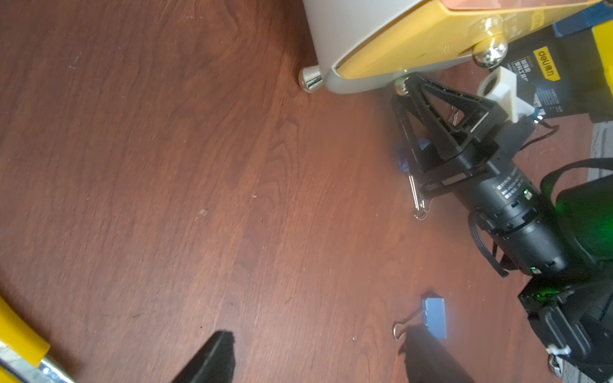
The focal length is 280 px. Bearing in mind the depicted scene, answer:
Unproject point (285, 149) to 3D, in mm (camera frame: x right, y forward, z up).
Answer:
(-20, 272, 38)

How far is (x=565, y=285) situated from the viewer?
23.0 centimetres

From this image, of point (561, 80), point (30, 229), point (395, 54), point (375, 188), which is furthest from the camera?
point (561, 80)

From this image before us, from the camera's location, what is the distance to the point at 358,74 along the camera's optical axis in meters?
0.171

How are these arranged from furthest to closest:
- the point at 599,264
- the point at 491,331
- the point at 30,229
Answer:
the point at 491,331 > the point at 599,264 > the point at 30,229

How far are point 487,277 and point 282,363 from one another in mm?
352

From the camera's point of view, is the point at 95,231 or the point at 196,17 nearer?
the point at 95,231

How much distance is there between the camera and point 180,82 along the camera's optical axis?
22.8cm

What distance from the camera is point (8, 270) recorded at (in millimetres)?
188

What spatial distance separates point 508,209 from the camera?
0.237 m

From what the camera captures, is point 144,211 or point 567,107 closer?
point 144,211

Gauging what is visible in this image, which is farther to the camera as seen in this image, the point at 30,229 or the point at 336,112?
the point at 336,112

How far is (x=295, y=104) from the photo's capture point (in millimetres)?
274

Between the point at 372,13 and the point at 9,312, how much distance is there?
264mm

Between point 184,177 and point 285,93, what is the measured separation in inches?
4.64

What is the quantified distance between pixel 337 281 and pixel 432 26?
0.244m

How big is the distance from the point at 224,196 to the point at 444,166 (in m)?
0.205

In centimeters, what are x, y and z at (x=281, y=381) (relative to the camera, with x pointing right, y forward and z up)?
(-2.3, 27.7, -17.1)

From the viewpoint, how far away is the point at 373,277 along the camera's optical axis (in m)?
0.327

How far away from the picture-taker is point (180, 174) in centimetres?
23.1

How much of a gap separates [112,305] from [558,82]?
1.859 feet

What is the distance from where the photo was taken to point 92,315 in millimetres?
208

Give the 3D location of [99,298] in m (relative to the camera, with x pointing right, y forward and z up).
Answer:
(-0.147, 0.209, -0.071)
